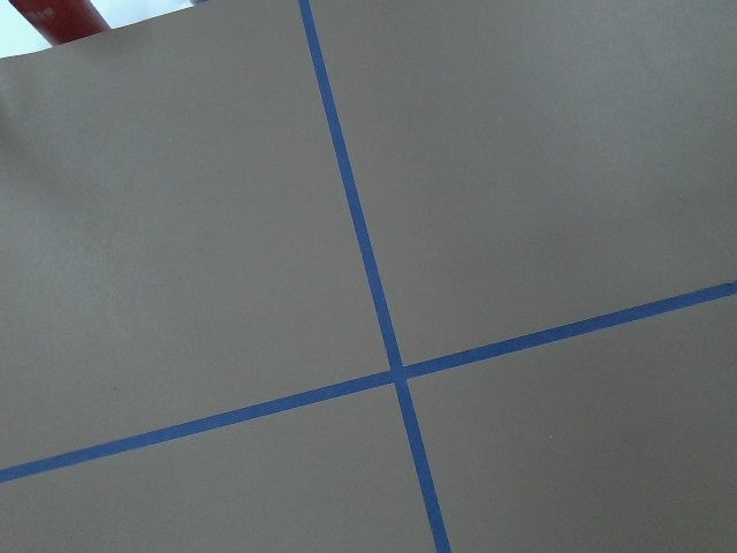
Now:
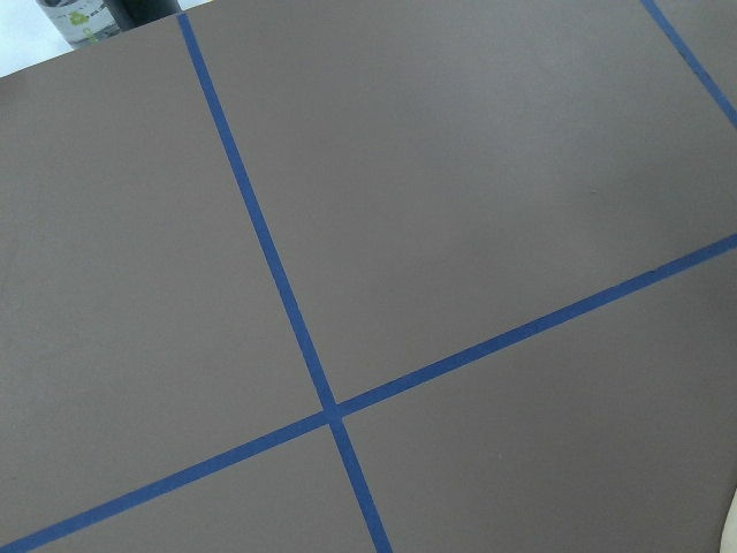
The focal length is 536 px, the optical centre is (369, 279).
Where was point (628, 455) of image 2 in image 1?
[675, 455]
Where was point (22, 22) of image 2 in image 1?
out of view
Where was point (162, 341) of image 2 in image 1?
[253, 287]
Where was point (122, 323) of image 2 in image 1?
[218, 265]
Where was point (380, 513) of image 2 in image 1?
[432, 469]
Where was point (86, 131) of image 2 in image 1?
[201, 84]
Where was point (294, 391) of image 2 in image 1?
[366, 348]
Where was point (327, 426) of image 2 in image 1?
[392, 385]
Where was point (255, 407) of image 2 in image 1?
[329, 357]
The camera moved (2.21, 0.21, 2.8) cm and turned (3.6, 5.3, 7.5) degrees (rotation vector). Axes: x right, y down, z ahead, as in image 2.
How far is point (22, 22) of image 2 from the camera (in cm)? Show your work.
In image 1: out of view, so can't triangulate
Depth by eye ≈ 60.7 cm
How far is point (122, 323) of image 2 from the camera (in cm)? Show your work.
In image 1: (218, 265)
Lens distortion: small
Corrected for the turn = (218, 265) rotated by (-3.6, -5.3, -7.5) degrees = (164, 323)
Disparity in x = 164 − 122 = 42 px
Pixels from centre = 164 − 369 = -205 px
Depth = (focal length × move right − pixels from centre × move ahead) ÷ disparity = (536 × 2.21 − (-205) × 2.8) ÷ 42 = (1184.56 − (-574)) ÷ 42 = 1758.56 ÷ 42 = 41.9 cm
